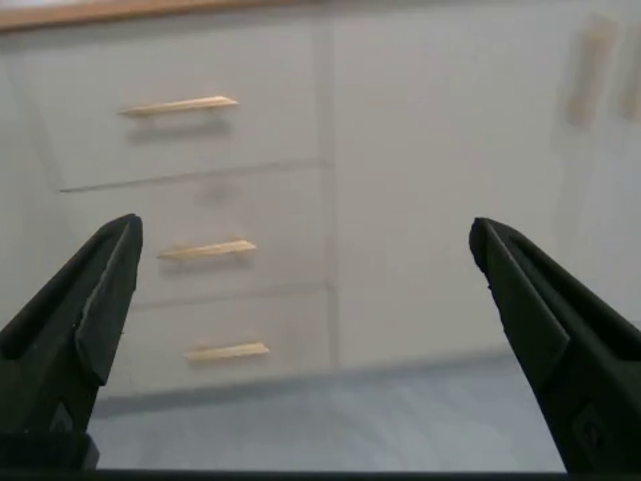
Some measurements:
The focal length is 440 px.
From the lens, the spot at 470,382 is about 1022mm away.
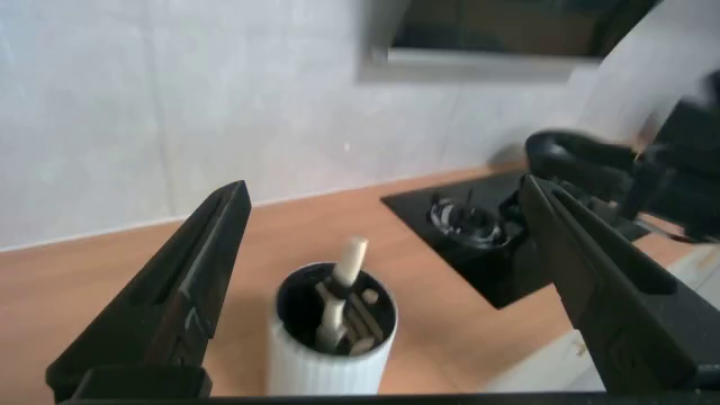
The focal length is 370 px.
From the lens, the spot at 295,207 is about 906mm away.
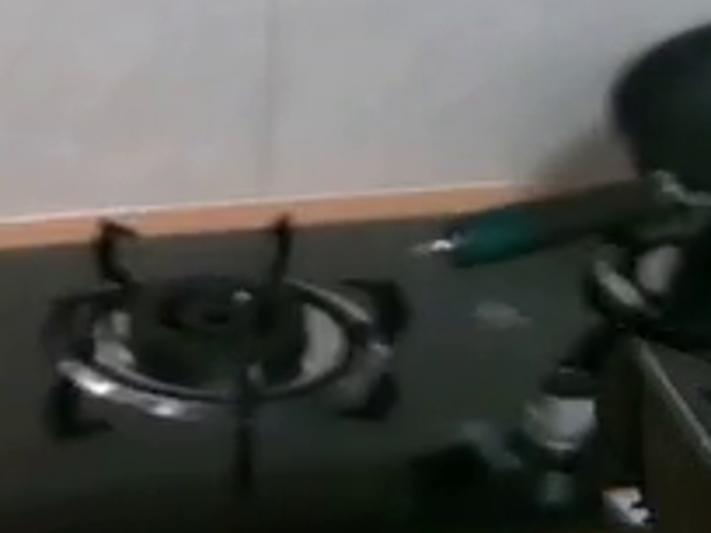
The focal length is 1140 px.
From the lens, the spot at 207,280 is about 767mm away.
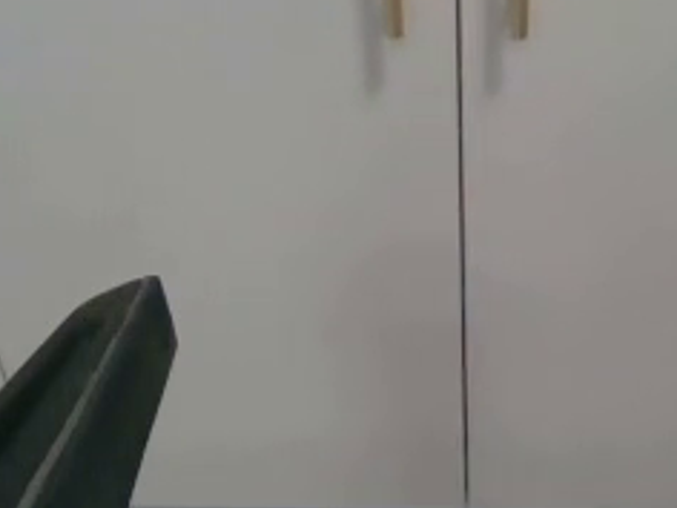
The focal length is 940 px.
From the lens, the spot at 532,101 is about 666mm away.
